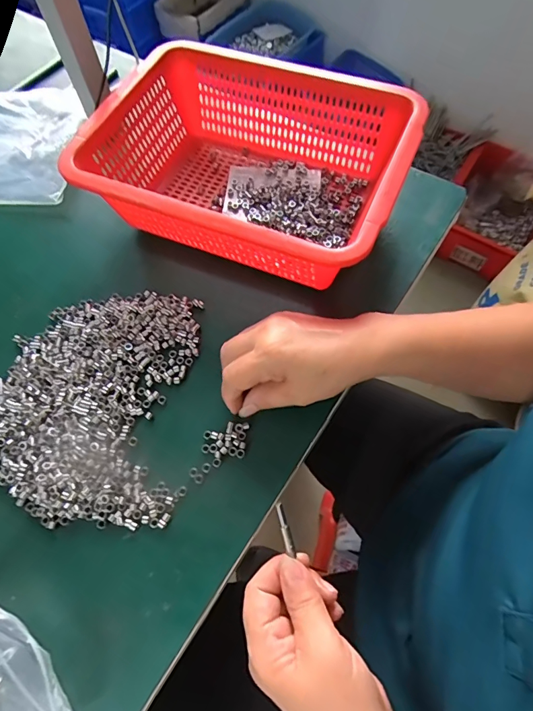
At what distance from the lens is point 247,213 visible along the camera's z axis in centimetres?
47.7

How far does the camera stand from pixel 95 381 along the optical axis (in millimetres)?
386

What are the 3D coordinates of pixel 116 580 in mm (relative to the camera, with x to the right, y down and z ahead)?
(-117, 175, 322)

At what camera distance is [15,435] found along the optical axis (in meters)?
0.37

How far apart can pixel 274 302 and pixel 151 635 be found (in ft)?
0.98

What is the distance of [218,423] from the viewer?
37.0cm

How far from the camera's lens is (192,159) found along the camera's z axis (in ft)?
1.72

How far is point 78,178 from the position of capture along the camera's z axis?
14.96 inches

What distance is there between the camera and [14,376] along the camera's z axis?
39.6cm

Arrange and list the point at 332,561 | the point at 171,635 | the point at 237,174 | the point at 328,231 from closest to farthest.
1. the point at 171,635
2. the point at 328,231
3. the point at 237,174
4. the point at 332,561

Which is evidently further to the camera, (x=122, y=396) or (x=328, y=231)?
(x=328, y=231)

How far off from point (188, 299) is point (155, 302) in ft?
0.11

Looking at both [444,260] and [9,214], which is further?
[444,260]

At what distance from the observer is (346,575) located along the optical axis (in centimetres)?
50.1

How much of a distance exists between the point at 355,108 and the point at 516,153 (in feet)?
4.69

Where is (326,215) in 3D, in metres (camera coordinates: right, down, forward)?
(0.066, -0.155, 0.461)

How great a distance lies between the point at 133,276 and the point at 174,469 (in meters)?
0.21

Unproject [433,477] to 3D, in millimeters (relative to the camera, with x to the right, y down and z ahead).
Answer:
(175, 128, 432)

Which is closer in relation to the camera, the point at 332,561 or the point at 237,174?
the point at 237,174

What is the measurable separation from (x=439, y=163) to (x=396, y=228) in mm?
1299

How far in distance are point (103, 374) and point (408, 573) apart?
0.33 meters

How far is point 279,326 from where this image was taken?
1.080ft

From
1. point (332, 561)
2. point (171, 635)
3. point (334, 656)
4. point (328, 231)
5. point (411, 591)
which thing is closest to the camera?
point (334, 656)
